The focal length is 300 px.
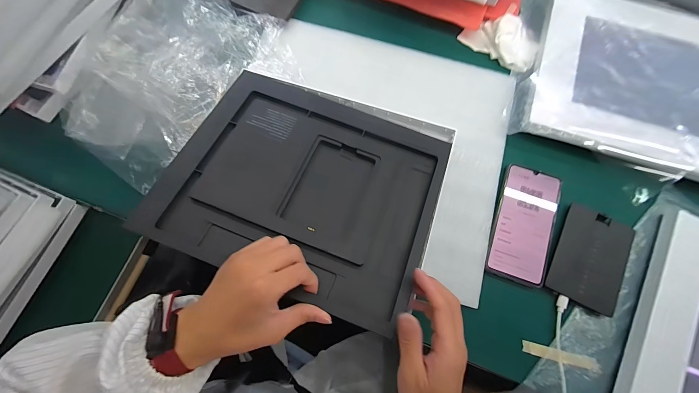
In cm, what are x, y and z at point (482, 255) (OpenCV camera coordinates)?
(16.5, 7.3, 37.3)

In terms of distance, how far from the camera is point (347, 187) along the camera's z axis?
1.174 ft

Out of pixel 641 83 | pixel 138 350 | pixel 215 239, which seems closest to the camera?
pixel 138 350

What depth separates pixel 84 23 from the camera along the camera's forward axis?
400 mm

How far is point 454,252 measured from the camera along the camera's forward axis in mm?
368

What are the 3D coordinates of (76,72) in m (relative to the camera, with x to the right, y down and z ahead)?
(-0.374, -0.169, 0.412)

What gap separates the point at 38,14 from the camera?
33.7 cm

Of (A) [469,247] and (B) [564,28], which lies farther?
(B) [564,28]

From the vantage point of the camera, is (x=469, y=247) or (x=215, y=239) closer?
(x=215, y=239)

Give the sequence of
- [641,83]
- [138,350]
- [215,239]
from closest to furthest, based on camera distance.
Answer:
[138,350]
[215,239]
[641,83]

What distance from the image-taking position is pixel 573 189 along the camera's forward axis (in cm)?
38.7

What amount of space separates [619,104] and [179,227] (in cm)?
56.4

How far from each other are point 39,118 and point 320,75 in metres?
0.383

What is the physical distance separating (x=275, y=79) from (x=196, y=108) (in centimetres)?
11.2

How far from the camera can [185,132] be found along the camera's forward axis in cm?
39.0

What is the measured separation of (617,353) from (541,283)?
10.9 cm

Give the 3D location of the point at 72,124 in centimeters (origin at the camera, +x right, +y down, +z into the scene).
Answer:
(-37.1, -9.7, 40.4)

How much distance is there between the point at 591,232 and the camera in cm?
38.0

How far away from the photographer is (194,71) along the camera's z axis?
402 mm

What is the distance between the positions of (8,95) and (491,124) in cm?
61.2

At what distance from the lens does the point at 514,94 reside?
420mm

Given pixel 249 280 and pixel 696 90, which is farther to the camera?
pixel 696 90

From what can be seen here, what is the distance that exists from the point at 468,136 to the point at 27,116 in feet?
1.951
